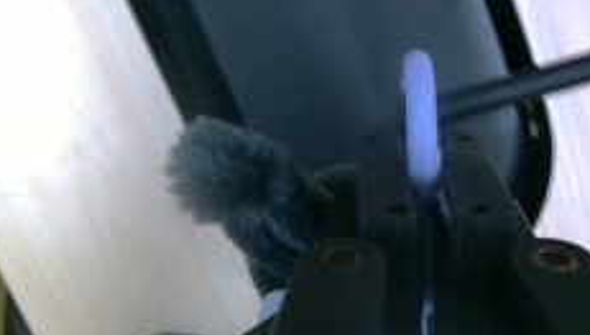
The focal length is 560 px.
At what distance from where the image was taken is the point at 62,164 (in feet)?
0.987

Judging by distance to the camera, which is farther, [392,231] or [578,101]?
[578,101]

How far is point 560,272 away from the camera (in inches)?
2.59

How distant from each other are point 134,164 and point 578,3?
23.4cm

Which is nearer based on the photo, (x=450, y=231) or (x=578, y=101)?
(x=450, y=231)

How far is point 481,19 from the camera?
0.250 meters

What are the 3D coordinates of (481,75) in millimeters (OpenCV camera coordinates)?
(90, -44, 257)

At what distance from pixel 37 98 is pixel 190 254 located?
0.360ft

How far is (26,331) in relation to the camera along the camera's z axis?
1.329 ft

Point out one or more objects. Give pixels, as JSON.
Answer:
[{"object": "rack peg", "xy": [552, 80]}]

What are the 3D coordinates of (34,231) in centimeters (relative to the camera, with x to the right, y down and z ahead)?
(-13.5, 3.3, 31.3)

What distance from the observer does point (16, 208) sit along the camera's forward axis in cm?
31.1

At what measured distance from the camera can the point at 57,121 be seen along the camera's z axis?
29.5 centimetres

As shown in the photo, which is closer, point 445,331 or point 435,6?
point 445,331

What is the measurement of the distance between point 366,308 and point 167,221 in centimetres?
25.1

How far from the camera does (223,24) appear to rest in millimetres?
270

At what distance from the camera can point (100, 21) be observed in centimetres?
27.8

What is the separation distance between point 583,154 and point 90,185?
9.95 inches
